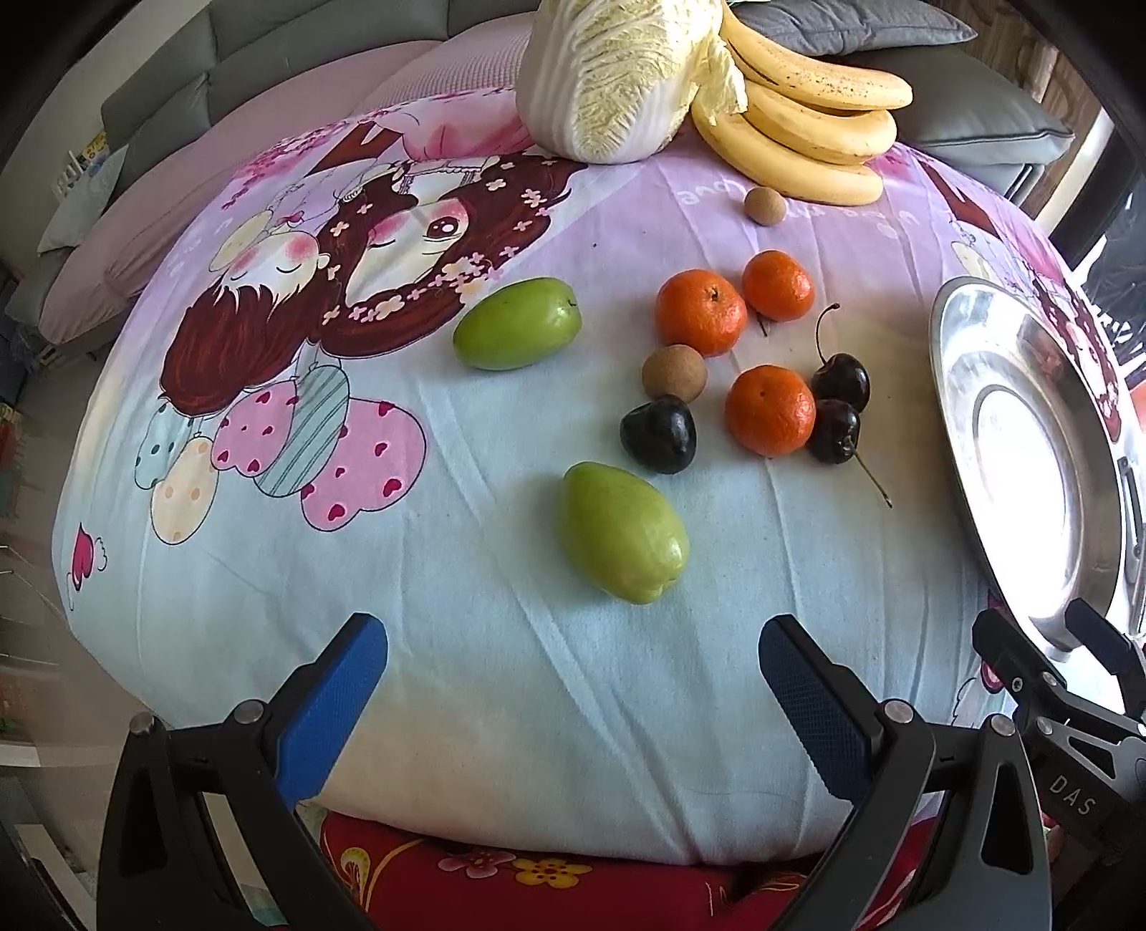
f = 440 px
[INFO] the dark plum-like fruit at <660, 435> est. width (centimetres): 2.8
[INFO] Euclidean distance the brown round fruit at <674, 373> to the dark plum-like fruit at <660, 435> (centimetres): 2.8
[INFO] distance from the cartoon-print cloth at <502, 645> to the bananas at <810, 151> (centimetres): 34.1
[INFO] the brown round fruit at <674, 373> width (centimetres): 2.6
